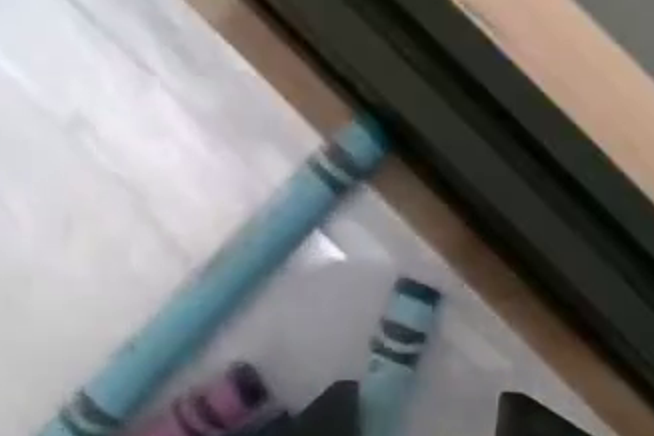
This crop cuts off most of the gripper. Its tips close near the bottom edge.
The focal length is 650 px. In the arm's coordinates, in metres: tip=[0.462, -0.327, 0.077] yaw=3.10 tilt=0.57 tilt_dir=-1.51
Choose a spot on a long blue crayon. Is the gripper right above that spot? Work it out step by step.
Long blue crayon: at (211, 287)
Where the gripper would land: (422, 423)
Gap right in the picture ≈ -0.038 m
Gap up in the picture ≈ 0.024 m
Picture right, in the arm's axes = (cos(yaw), sin(yaw)) = (cos(3.10), sin(3.10)) = (-0.999, 0.042)
Picture up, in the arm's axes = (-sin(yaw), cos(yaw)) = (-0.042, -0.999)
Move = gap right × picture right + gap up × picture up = -0.038 × (-0.999, 0.042) + 0.024 × (-0.042, -0.999) = (0.037, -0.026) m
Goal = tip + move = (0.462, -0.327) + (0.037, -0.026) = (0.499, -0.353) m
Distance to move = √(0.037² + (-0.026)²) = 0.045 m
Lined up (within 0.02 m)? 0.045 ≥ 0.02, so no
